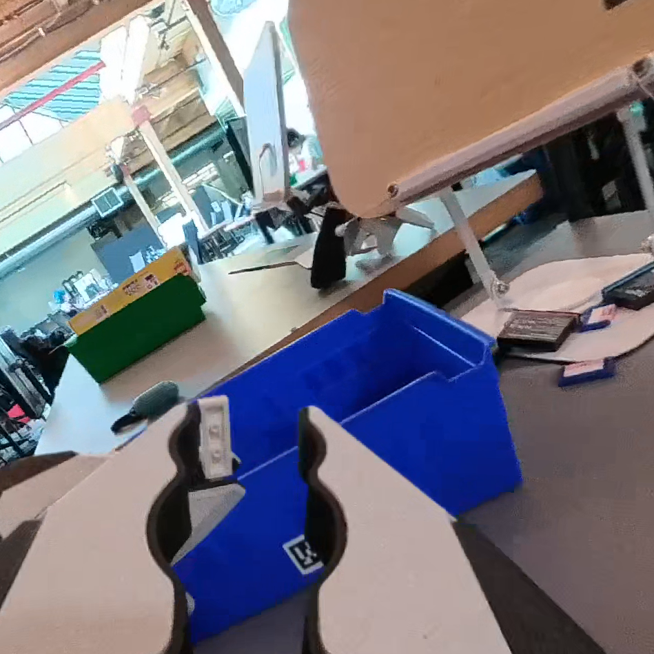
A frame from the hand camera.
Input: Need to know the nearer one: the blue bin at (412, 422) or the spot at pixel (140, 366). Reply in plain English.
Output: Of the blue bin at (412, 422) and the spot at pixel (140, 366), the camera is closer to the blue bin at (412, 422).
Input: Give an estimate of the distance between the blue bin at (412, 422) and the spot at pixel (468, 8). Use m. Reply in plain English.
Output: The distance from the blue bin at (412, 422) to the spot at pixel (468, 8) is 0.350 meters.
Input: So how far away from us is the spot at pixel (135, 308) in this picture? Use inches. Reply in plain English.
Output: The spot at pixel (135, 308) appears at a camera distance of 42.6 inches.
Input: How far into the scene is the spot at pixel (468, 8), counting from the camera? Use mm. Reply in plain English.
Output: The spot at pixel (468, 8) has a depth from the camera of 516 millimeters.
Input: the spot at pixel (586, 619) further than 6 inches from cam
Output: yes
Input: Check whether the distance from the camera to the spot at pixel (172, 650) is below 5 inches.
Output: yes
